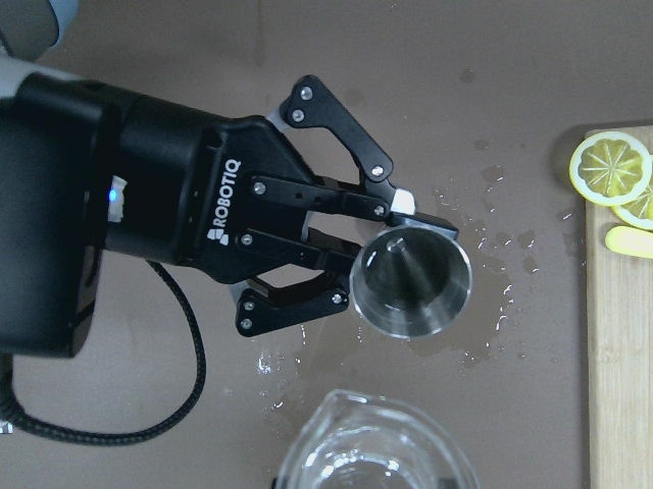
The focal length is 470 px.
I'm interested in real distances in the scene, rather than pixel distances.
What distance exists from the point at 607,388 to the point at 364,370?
0.203m

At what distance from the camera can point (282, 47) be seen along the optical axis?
1.366 feet

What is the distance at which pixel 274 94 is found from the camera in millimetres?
421

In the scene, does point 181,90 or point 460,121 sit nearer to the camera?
point 460,121

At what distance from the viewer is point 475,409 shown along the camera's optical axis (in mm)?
424

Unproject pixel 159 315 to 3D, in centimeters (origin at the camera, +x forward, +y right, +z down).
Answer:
(45.6, -16.2, 7.0)

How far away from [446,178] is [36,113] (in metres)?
0.328

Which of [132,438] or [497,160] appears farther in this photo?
[497,160]

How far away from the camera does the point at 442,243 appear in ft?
0.646

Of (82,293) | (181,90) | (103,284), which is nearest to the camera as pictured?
(82,293)

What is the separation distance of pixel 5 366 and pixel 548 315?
15.30 inches

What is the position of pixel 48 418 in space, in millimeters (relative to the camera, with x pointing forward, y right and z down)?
(484, -288, 181)

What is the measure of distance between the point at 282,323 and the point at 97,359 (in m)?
0.309

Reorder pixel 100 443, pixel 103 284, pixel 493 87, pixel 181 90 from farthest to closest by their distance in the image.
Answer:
1. pixel 103 284
2. pixel 181 90
3. pixel 493 87
4. pixel 100 443

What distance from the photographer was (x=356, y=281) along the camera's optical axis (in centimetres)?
19.9

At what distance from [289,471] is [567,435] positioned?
25.4 cm

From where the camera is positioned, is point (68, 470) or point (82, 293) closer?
point (82, 293)

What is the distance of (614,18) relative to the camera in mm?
378

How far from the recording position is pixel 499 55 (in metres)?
0.393

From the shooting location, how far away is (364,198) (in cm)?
23.1

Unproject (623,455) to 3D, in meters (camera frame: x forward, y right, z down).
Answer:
(0.394, 0.249, 0.179)

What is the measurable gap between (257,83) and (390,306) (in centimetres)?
28.5

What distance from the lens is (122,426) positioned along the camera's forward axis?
47.3 cm
